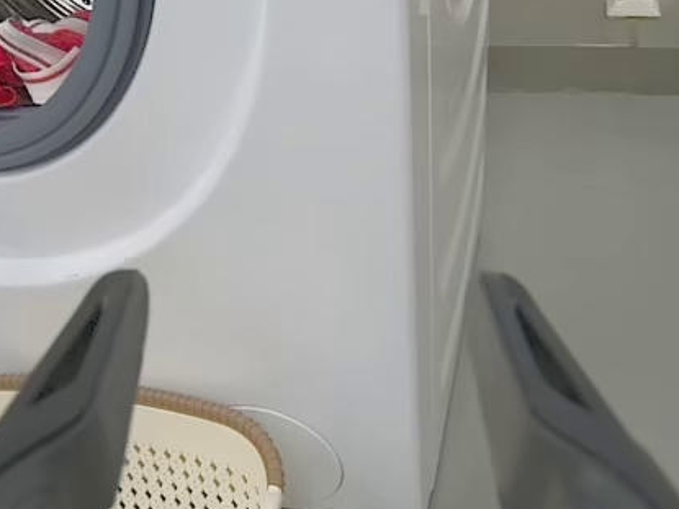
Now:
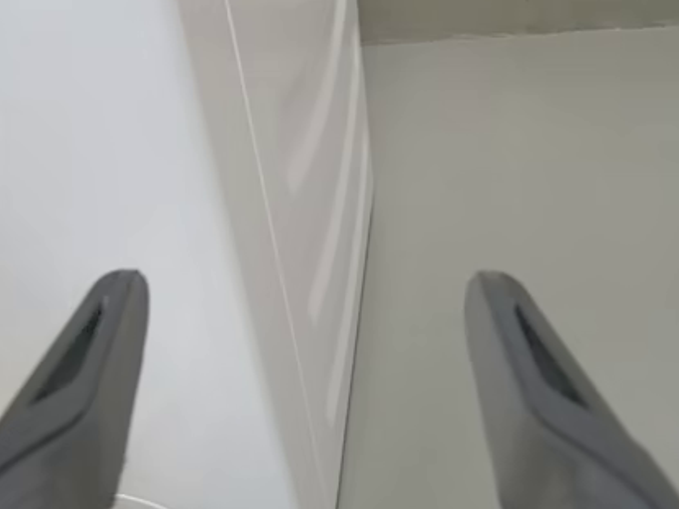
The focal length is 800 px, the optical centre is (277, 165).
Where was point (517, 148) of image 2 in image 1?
[617, 193]
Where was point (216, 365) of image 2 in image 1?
[382, 301]
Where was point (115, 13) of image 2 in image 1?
[366, 20]
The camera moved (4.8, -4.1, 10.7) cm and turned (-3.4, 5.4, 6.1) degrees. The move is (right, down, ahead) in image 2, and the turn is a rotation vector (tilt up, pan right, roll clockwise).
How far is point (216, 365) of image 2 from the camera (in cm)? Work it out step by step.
Match in image 1: (382, 301)
Lens distortion: small
With the camera's turn undone = (382, 301) rotated by (3.4, -5.4, -6.1) degrees = (317, 244)
Parallax in y = 244 − 365 = -121 px
Pixels from centre = 244 − 165 = 79 px
Depth = (focal length × move down − pixels from centre × move ahead) / parallax = (800 × (-4.1) − 79 × 10.7) / (-121) = (-3280 − 845.3) / (-121) = -4125.3 / (-121) = 34.1 cm
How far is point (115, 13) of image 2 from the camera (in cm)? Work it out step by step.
Match in image 1: (366, 20)
Lens distortion: small
With the camera's turn undone = (366, 20) rotated by (3.4, -5.4, -6.1) degrees = (272, -33)
Parallax in x = 272 − 115 = 157 px
Pixels from centre = 272 − 277 = -5 px
Depth = (focal length × move right − pixels from centre × move ahead) / parallax = (800 × 4.8 − (-5) × 10.7) / 157 = (3840 − (-53.5)) / 157 = 3893.5 / 157 = 24.8 cm
